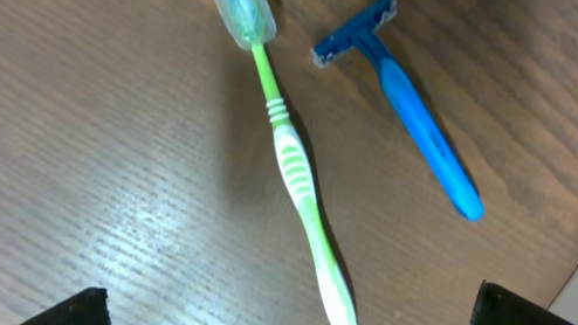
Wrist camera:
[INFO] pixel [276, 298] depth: 19 cm
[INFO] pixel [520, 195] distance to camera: 20 cm
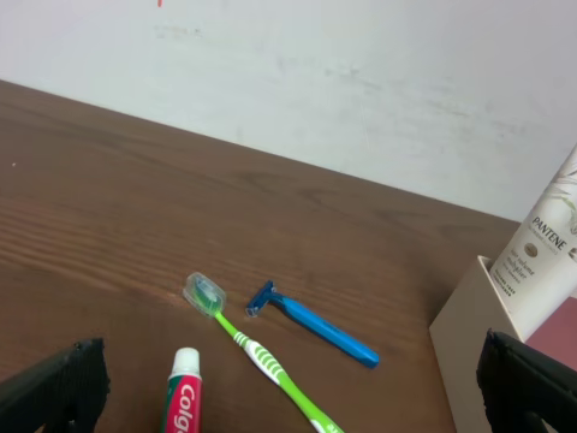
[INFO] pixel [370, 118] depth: 58 cm
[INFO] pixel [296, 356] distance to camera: 30 cm
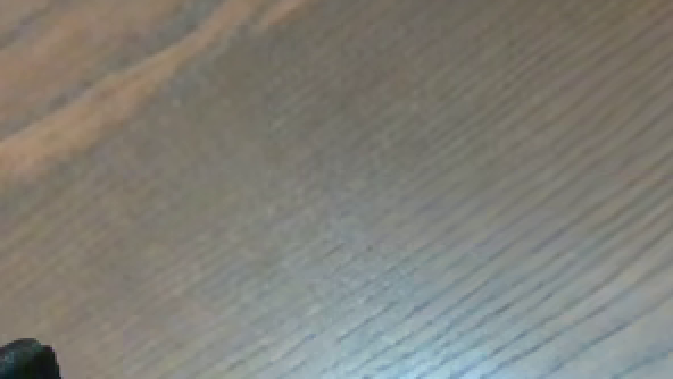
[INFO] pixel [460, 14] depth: 24 cm
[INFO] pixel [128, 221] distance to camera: 27 cm
